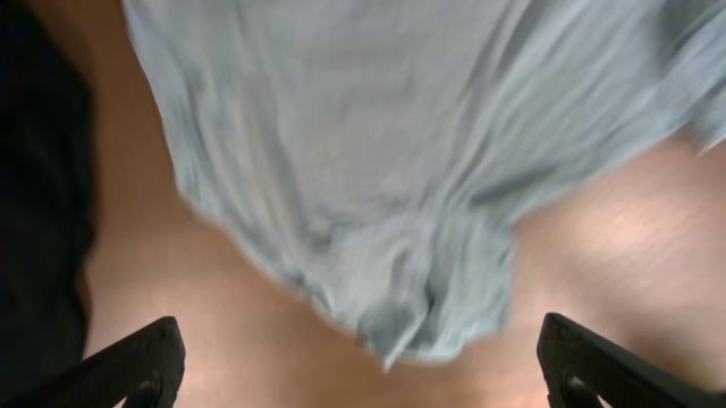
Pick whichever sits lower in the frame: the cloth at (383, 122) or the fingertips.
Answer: The fingertips.
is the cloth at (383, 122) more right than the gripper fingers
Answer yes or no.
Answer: Yes.
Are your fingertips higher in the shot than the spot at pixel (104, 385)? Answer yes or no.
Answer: Yes.
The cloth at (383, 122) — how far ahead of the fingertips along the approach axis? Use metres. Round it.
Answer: About 0.23 m.
